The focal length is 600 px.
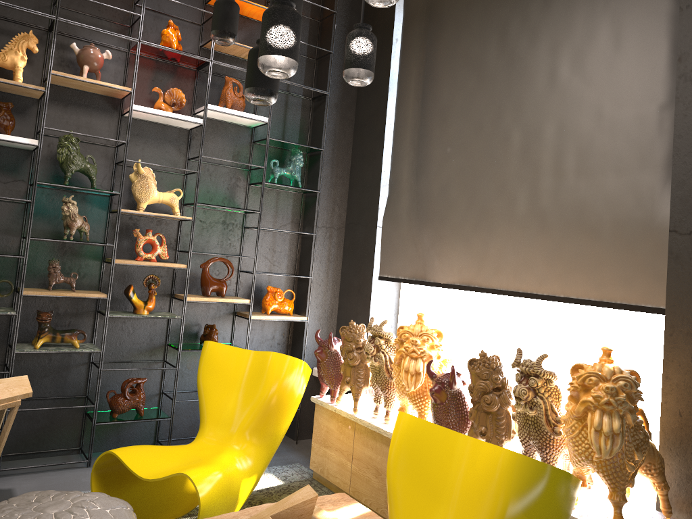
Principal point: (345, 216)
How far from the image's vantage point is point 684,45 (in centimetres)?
256

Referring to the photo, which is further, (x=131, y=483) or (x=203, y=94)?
(x=203, y=94)

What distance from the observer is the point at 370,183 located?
471 centimetres

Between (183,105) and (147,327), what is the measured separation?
1587 millimetres

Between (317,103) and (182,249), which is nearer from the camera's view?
(182,249)

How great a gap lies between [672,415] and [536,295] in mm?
985

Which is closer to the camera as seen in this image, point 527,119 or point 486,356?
point 486,356

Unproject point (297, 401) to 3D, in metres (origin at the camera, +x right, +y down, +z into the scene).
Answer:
(-0.27, 1.03, 3.32)

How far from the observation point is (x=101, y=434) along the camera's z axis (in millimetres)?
4024

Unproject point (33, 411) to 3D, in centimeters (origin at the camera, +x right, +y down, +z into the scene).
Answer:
(-199, 124, 380)

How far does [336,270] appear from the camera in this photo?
4.89 meters

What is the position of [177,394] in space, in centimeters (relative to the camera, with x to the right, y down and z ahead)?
(-122, 129, 431)

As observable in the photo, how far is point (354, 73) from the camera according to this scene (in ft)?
70.8

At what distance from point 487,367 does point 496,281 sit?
936 mm

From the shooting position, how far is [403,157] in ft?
14.5

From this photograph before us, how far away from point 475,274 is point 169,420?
95.1 inches

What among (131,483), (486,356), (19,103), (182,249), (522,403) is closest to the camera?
(522,403)

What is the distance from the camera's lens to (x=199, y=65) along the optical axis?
14.3 ft

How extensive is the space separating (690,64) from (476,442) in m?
1.82

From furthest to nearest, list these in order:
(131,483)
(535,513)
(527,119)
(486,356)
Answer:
(527,119) > (131,483) > (486,356) > (535,513)

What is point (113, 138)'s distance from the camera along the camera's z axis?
13.4 feet

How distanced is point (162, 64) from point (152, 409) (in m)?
2.44

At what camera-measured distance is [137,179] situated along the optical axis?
13.1 feet
